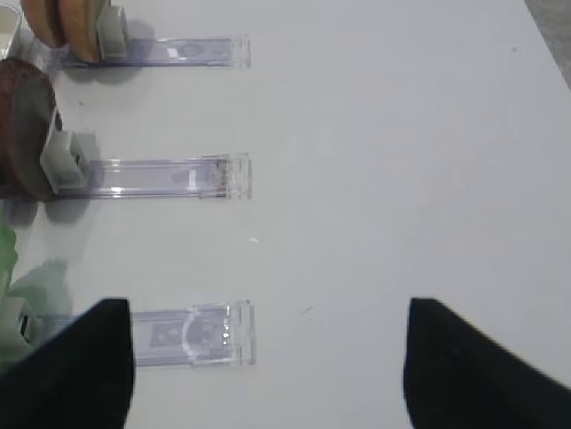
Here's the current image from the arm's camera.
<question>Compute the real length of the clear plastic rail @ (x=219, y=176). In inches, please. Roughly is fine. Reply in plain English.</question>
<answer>5 in.</answer>
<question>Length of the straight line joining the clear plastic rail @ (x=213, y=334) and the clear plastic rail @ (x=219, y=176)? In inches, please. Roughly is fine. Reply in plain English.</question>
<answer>Best guess: 5 in.</answer>
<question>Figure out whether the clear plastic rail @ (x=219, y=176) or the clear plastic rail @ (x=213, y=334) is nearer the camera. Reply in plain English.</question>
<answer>The clear plastic rail @ (x=213, y=334) is nearer.</answer>
